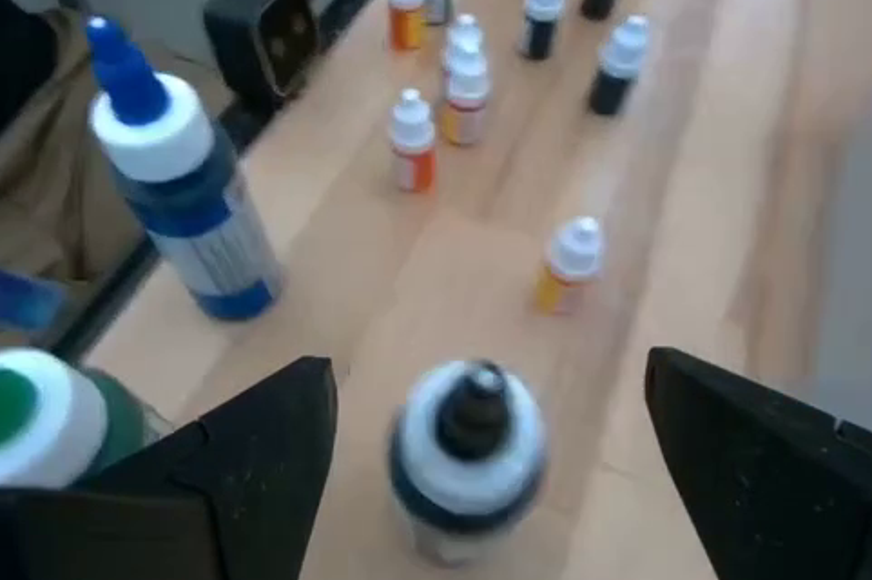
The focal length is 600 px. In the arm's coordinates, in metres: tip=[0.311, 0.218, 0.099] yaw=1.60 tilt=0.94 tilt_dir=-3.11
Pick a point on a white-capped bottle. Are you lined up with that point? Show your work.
White-capped bottle: pixel (412, 127)
Where the gripper would land if lowered straight down: (472, 496)
Error right in the image ≈ -0.021 m
Error up in the image ≈ 0.130 m
Image right, in the arm's axes = (cos(yaw), sin(yaw)) = (cos(1.60), sin(1.60)) = (-0.029, 1.000)
Image up, in the arm's axes = (-sin(yaw), cos(yaw)) = (-1.000, -0.029)
Move = error right × image right + error up × image up = -0.021 × (-0.029, 1.000) + 0.130 × (-1.000, -0.029) = (-0.129, -0.025) m
Target = tip + move = (0.311, 0.218) + (-0.129, -0.025) = (0.182, 0.193) m
Length of the move = √((-0.129)² + (-0.025)²) = 0.131 m
Lined up (within 0.02 m)? 0.131 ≥ 0.02, so no
